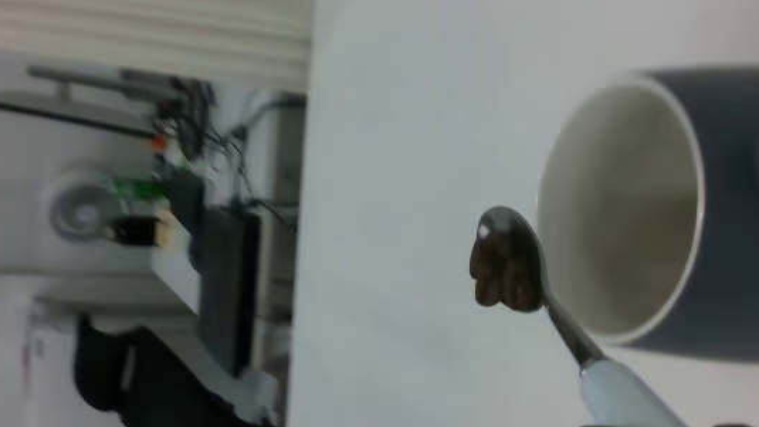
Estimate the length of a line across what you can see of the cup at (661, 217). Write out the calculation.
True span ≈ 7.4 cm
Edge pixels: (661, 71), (661, 351)
Span in the image = 351 - 71 = 280 px
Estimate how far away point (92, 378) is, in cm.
200.9
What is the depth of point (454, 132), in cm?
52.3
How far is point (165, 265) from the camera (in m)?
2.090
